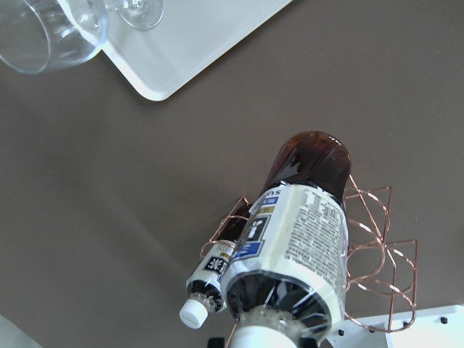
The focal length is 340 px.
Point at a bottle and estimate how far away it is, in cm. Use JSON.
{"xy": [284, 277], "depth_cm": 16.1}
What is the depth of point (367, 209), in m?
0.495
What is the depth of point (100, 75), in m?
0.496
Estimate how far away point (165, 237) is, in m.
0.662
